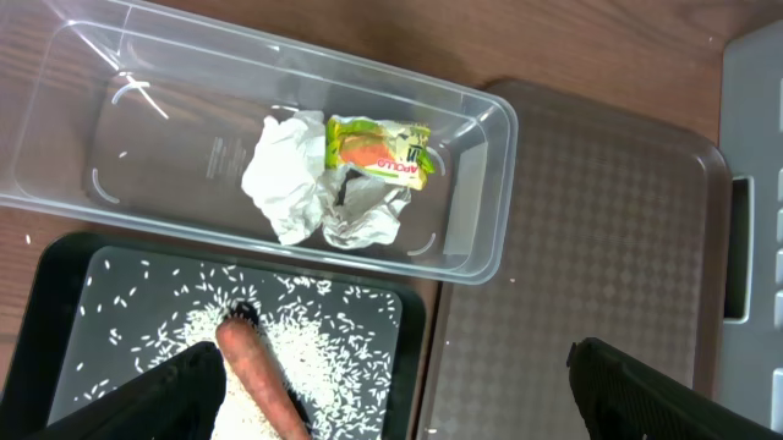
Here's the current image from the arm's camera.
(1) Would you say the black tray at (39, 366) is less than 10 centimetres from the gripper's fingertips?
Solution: nope
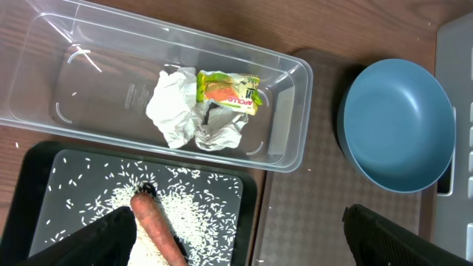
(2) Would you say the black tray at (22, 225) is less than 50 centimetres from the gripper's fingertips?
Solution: yep
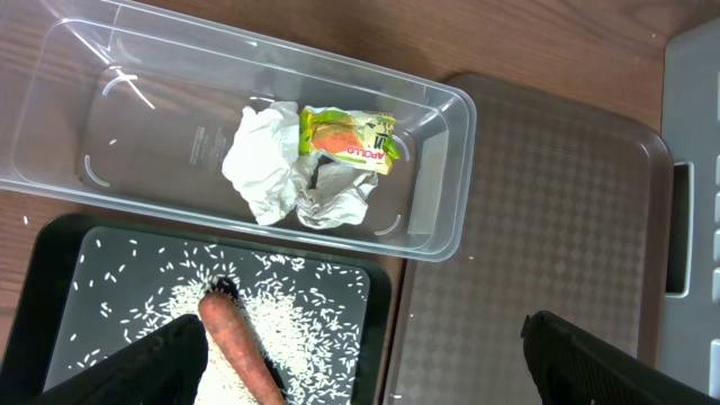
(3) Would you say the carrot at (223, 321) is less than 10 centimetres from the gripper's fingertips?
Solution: nope
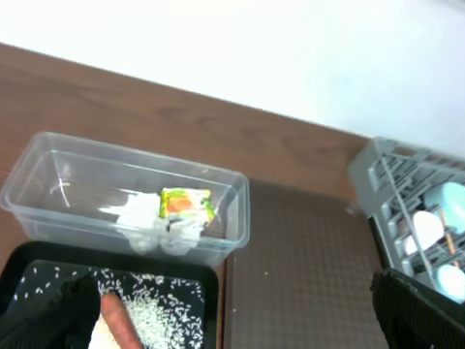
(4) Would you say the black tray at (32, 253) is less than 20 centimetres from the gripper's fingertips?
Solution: nope
